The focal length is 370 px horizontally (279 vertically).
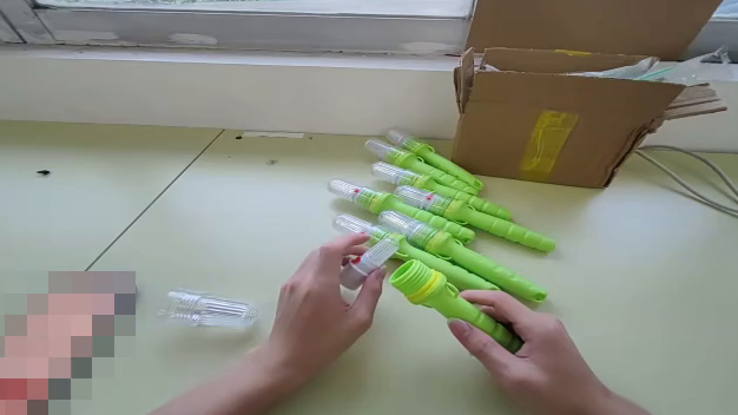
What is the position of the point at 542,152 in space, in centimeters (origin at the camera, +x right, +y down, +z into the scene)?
(21.6, -9.0, 43.9)

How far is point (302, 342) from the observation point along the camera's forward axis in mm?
285

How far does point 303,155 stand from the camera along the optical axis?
1.828 feet

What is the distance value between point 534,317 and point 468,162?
0.277 metres

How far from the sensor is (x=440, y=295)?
11.06 inches

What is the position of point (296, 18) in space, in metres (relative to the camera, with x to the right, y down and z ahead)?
(-0.104, -0.355, 0.490)

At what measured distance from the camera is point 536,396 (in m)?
0.254

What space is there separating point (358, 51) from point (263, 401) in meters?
0.536

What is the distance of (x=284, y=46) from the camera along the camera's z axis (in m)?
0.522

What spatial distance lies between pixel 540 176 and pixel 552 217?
0.088m

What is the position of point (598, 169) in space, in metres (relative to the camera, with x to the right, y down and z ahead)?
(0.290, -0.064, 0.446)

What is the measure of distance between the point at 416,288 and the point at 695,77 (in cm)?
43.8

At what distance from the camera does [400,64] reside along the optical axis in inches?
20.36

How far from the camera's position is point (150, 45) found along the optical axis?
21.46 inches

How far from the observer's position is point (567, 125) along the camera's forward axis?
404mm

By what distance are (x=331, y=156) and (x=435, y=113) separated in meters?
0.184

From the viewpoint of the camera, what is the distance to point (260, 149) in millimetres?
564
